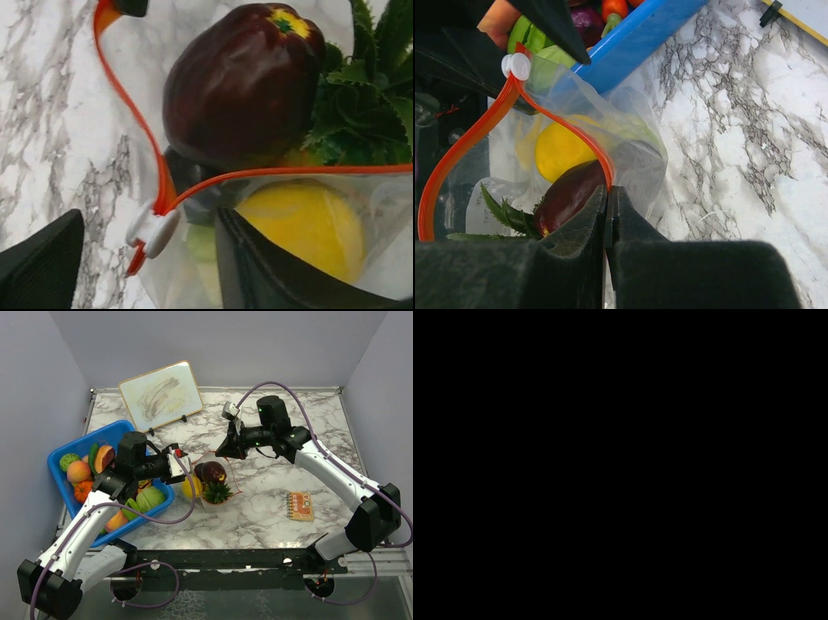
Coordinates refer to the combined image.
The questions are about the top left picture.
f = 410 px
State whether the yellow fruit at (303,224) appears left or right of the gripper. Horizontally, the yellow fruit at (303,224) is offset from the gripper to the right.
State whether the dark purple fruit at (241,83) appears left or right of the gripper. Horizontally, the dark purple fruit at (241,83) is offset from the gripper to the right.
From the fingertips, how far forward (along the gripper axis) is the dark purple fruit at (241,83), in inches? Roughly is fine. The axial distance from the jaws to the dark purple fruit at (241,83) is 2 in.
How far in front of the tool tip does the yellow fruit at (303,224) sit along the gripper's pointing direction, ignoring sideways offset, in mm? Along the tool axis, the yellow fruit at (303,224) sits beyond the tool tip by 23 mm.
